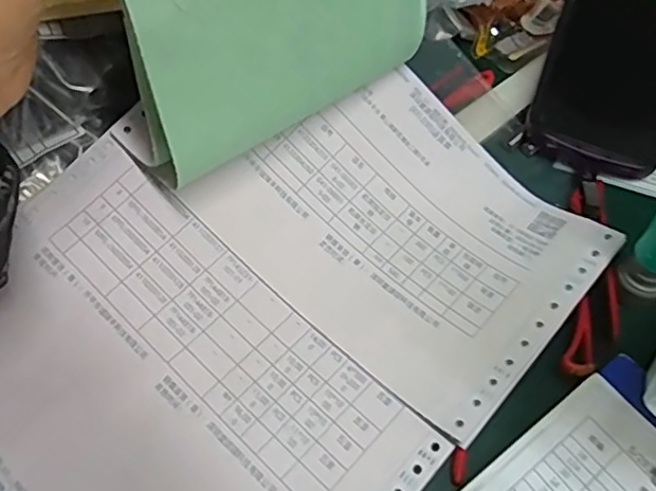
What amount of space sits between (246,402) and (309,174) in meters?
0.123

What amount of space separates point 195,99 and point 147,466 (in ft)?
0.521

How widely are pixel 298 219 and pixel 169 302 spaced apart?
3.06 inches

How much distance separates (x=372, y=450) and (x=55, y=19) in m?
0.261

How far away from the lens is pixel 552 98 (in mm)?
366

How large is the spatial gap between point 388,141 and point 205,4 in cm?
13.4

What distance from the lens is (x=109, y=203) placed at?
329 mm

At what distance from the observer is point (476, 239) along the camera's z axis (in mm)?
331

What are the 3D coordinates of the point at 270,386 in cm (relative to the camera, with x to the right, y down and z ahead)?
(-2.7, 6.6, 29.4)

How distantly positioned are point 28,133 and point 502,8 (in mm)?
309

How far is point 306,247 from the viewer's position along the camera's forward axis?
0.328m

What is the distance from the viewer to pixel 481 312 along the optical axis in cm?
30.4

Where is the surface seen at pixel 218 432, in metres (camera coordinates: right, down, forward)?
(-0.049, 0.083, 0.283)

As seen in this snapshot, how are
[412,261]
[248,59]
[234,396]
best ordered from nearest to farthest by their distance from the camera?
[248,59] < [234,396] < [412,261]

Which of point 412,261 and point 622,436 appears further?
point 412,261

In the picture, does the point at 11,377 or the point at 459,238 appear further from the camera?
the point at 459,238

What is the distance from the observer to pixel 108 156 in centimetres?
33.1

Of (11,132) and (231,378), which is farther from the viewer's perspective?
(11,132)

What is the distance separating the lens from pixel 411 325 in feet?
1.003

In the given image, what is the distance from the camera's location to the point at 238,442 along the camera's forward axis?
28.0 cm

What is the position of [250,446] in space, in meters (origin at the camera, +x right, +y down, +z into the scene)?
(-0.034, 0.088, 0.279)

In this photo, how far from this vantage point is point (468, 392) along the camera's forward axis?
0.278 meters

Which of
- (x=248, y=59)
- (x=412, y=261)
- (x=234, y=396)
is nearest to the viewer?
(x=248, y=59)
